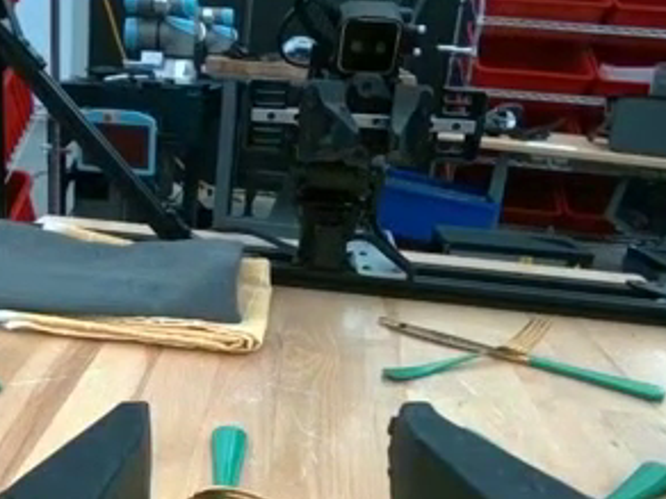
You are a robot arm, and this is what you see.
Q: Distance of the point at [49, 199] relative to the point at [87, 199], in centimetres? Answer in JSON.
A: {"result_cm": 32.3}
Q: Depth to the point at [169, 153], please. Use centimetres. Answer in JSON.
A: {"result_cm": 286.0}
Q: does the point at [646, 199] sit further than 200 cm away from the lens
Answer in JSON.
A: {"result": true}
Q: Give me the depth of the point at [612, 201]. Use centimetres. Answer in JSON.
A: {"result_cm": 371.3}
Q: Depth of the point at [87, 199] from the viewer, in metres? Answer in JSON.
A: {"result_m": 2.740}
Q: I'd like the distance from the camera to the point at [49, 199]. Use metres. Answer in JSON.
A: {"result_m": 2.418}
